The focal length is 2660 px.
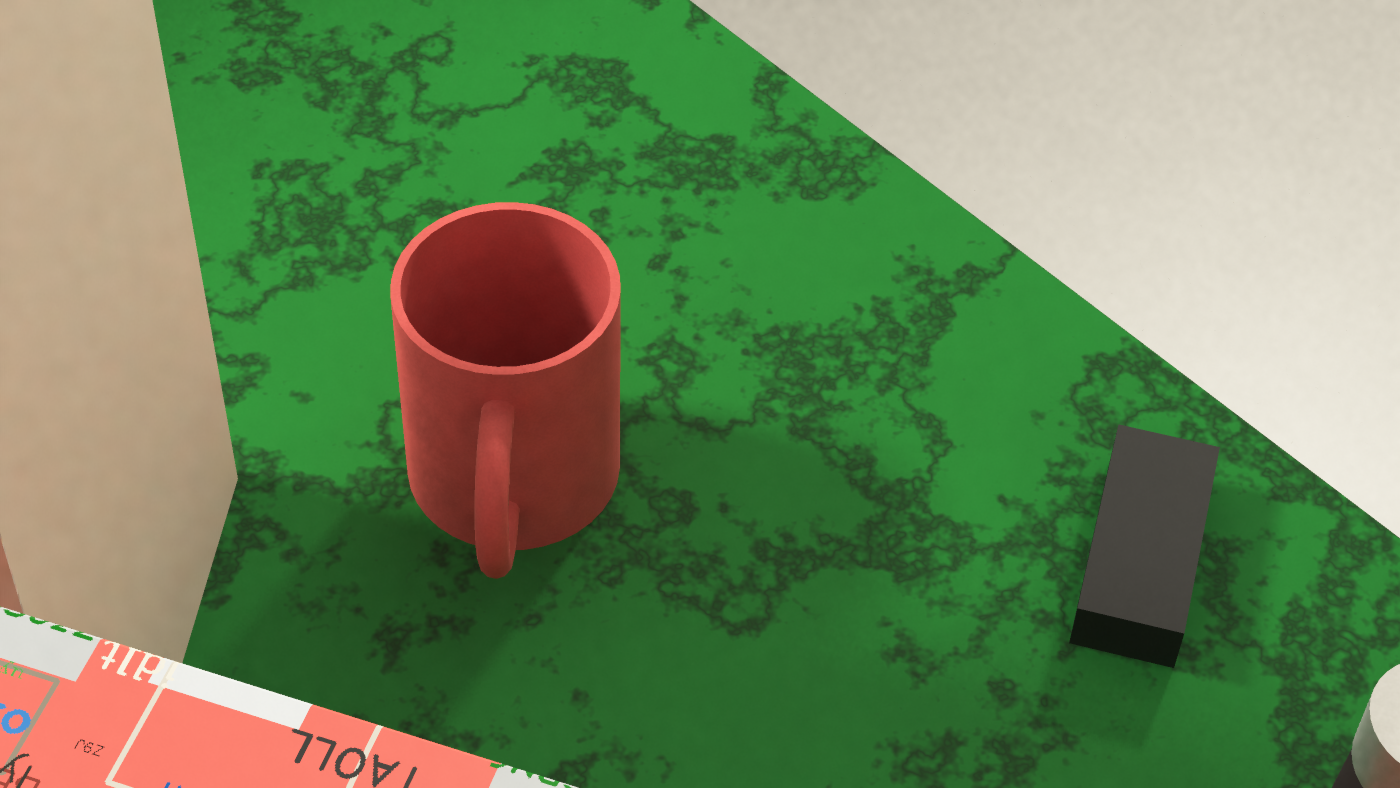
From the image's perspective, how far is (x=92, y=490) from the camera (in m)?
0.696

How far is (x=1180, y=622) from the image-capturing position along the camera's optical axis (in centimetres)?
81.0

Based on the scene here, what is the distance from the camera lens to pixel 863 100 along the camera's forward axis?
2.286 meters

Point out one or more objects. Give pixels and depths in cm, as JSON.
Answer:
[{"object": "block", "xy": [1145, 546], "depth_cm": 82.7}]

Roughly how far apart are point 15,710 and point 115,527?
275 millimetres

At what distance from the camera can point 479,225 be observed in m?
0.821

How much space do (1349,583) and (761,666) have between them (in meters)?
0.191

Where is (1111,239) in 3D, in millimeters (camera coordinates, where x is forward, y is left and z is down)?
(2191, -339, -127)

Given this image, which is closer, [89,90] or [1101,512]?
[89,90]

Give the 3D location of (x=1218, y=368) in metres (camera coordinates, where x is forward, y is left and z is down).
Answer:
(2.106, -0.411, -0.020)

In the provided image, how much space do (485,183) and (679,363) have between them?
10.7cm

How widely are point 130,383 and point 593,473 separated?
6.62 inches

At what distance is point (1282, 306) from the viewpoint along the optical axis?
2149 mm

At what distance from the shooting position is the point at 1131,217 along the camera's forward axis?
7.240ft

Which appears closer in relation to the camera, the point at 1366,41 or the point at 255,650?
the point at 255,650

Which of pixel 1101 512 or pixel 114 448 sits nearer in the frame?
pixel 114 448

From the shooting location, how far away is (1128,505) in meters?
0.837

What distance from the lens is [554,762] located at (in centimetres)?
79.5
